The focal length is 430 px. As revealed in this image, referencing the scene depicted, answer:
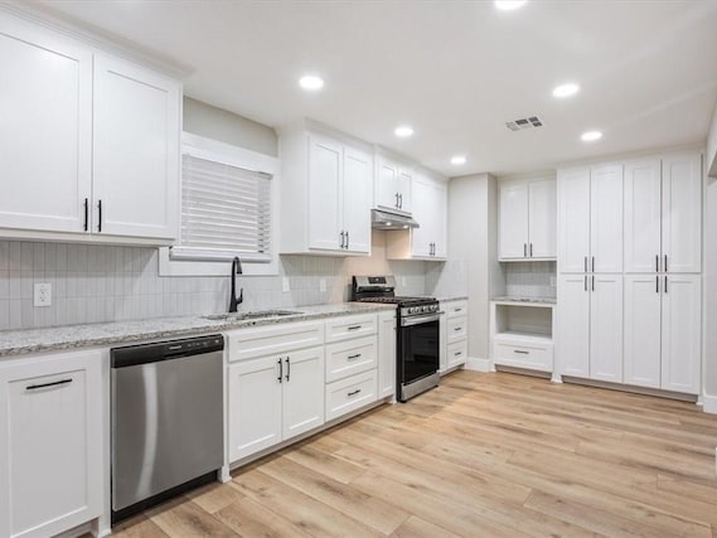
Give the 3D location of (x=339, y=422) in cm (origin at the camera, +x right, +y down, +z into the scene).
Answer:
(-16, 124, 342)

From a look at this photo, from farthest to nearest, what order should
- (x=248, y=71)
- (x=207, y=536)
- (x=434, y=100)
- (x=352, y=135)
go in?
(x=352, y=135), (x=434, y=100), (x=248, y=71), (x=207, y=536)

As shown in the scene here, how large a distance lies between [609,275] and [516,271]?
1254 mm

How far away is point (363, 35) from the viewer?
7.26ft

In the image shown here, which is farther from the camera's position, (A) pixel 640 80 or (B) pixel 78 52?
(A) pixel 640 80

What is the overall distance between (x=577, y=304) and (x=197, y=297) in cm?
392

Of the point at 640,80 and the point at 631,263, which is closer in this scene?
the point at 640,80

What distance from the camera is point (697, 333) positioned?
4.10 m

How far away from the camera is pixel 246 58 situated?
2432 millimetres

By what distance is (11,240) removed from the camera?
6.75 feet

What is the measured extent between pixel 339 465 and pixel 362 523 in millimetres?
624

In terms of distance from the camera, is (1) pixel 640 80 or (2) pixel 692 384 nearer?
(1) pixel 640 80

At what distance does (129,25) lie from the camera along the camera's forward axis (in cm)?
208

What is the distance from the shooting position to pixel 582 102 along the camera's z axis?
3.10m

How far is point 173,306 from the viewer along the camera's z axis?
9.29ft

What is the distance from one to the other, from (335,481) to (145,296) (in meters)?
1.64

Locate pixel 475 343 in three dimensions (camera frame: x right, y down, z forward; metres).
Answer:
(1.45, 0.93, 5.36)

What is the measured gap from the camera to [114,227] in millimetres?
2215

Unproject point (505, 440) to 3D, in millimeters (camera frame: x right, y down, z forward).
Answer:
(1069, 1248, 3139)

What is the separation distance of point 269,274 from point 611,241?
3534 millimetres

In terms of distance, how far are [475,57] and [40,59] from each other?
2225 mm

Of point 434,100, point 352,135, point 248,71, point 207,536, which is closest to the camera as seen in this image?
point 207,536

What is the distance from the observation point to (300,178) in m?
3.46
